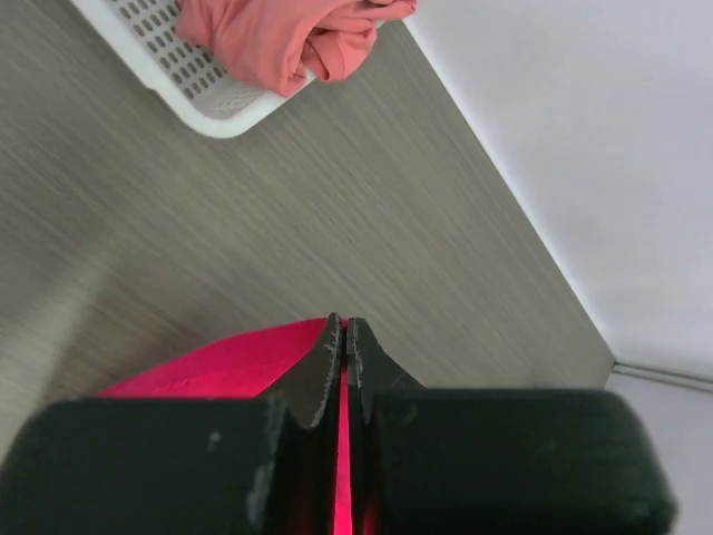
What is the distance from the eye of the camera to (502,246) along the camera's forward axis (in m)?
0.716

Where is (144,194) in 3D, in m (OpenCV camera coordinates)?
(-0.196, -0.069, 0.399)

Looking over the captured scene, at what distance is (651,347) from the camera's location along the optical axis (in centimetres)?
89.5

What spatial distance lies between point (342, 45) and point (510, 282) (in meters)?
0.493

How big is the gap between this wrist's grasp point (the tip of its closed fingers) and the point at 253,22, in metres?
0.302

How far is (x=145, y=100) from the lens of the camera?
397 mm

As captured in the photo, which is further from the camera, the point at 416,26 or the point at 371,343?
the point at 416,26

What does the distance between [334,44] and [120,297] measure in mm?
292

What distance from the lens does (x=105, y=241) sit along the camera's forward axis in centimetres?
38.1

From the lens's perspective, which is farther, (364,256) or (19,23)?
(364,256)

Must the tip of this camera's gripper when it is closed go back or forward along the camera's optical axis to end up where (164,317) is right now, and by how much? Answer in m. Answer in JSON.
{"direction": "forward", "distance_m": 0.263}

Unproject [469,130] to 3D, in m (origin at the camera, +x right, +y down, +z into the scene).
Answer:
(0.170, -0.211, 0.662)

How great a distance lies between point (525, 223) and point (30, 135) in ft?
2.249

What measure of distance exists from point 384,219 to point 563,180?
0.988 ft

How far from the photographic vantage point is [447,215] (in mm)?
637

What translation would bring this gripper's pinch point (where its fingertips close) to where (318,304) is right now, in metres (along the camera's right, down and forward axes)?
(-0.043, 0.022, 0.362)

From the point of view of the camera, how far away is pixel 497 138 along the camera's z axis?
667mm

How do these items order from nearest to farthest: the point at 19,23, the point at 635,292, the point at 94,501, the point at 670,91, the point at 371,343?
the point at 94,501, the point at 371,343, the point at 19,23, the point at 670,91, the point at 635,292

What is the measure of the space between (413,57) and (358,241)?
10.55 inches

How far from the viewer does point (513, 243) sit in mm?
732

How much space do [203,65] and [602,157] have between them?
1.696 ft

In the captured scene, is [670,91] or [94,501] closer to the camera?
[94,501]

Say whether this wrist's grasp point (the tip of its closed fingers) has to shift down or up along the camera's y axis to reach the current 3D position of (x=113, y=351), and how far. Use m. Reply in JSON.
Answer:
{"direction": "down", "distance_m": 0.055}

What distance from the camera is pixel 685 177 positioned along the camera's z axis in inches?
21.75

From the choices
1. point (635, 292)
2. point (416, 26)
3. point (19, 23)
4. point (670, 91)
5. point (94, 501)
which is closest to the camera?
point (94, 501)

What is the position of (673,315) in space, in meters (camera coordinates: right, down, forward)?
(0.571, 0.083, 0.782)

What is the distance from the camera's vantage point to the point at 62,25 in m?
0.359
